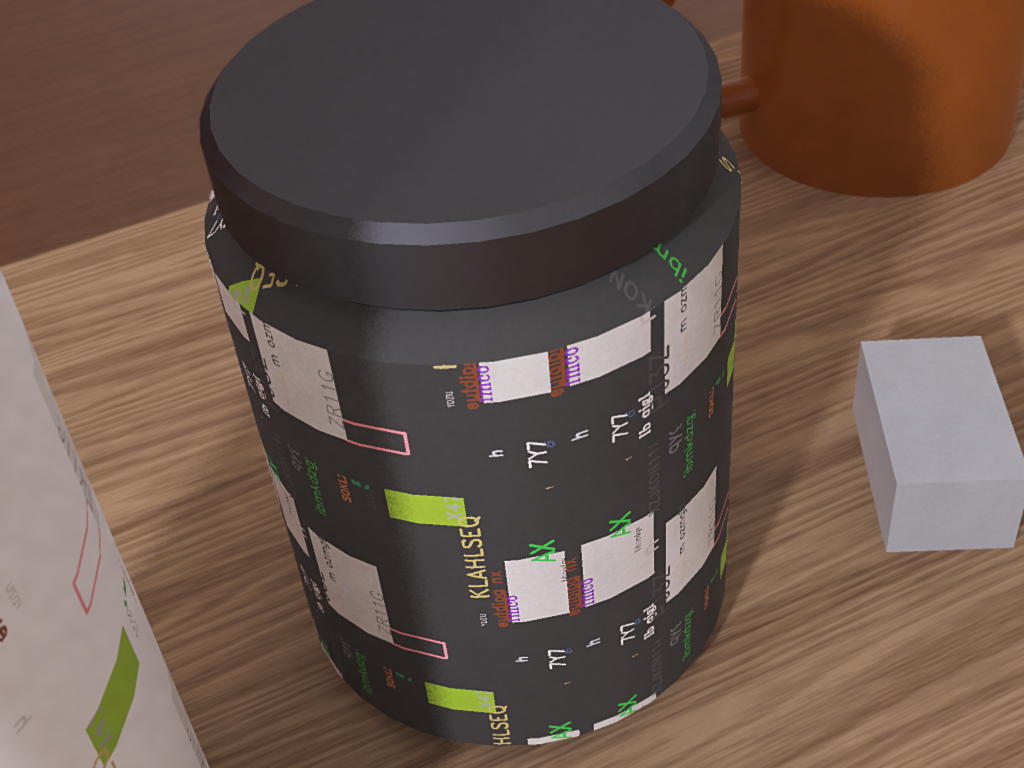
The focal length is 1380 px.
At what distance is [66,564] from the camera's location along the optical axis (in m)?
0.145

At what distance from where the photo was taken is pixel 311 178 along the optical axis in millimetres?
190

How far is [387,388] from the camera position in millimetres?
194

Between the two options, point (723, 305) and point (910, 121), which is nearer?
point (723, 305)

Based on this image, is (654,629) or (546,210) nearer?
(546,210)

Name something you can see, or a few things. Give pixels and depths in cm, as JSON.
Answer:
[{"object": "block", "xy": [938, 445], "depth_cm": 27.9}]

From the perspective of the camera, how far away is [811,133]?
1.222 ft

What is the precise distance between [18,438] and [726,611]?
0.577ft

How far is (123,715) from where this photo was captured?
0.160 m

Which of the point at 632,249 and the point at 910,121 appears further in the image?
the point at 910,121

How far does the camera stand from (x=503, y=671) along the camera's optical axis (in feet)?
0.778

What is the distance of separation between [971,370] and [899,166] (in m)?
0.094

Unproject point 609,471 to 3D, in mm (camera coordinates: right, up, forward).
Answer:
(15, -13, 210)

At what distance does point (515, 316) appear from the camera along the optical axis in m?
0.189

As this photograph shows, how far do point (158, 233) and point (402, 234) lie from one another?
230 mm

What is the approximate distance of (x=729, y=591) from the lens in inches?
11.11

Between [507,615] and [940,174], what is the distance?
210mm

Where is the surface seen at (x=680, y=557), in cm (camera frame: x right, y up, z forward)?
(2.9, -3.0, 23.7)
